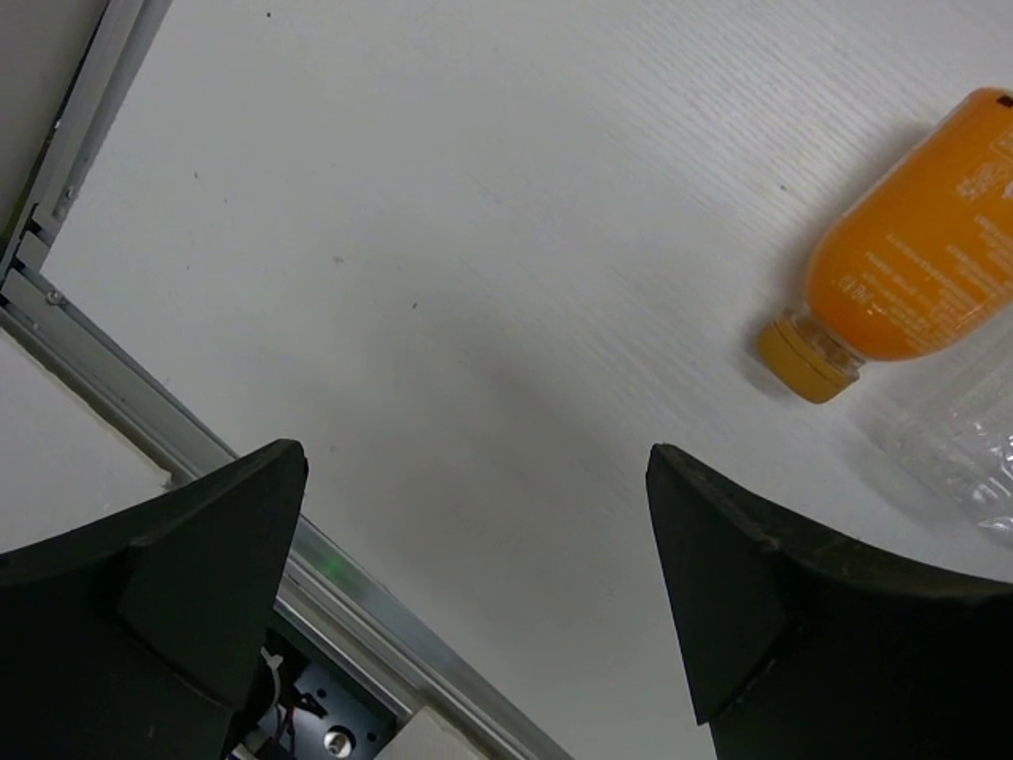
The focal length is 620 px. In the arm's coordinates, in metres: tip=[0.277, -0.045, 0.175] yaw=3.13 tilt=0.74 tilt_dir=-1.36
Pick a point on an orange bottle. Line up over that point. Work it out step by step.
Orange bottle: at (925, 252)
Where the gripper would land: (552, 364)
Offset right in the picture ≈ 0.133 m
Offset up in the picture ≈ 0.051 m
Picture right, in the arm's axes = (cos(yaw), sin(yaw)) = (cos(3.13), sin(3.13)) = (-1.000, 0.012)
Picture up, in the arm's axes = (-sin(yaw), cos(yaw)) = (-0.012, -1.000)
Move = offset right × picture right + offset up × picture up = 0.133 × (-1.000, 0.012) + 0.051 × (-0.012, -1.000) = (-0.134, -0.049) m
New position = tip + move = (0.277, -0.045) + (-0.134, -0.049) = (0.143, -0.094) m
Length of the move = √((-0.134)² + (-0.049)²) = 0.143 m
Lined up already (within 0.02 m)? 0.143 ≥ 0.02, so no
